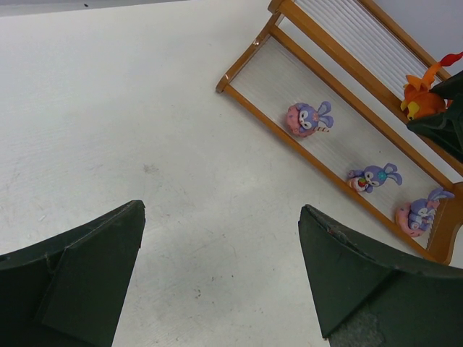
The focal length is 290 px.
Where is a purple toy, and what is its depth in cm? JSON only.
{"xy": [373, 176], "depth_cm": 45.8}
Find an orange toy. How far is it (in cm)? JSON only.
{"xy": [420, 103], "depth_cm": 32.8}
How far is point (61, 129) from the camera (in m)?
0.36
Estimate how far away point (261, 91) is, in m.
0.48
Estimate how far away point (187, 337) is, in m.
0.34
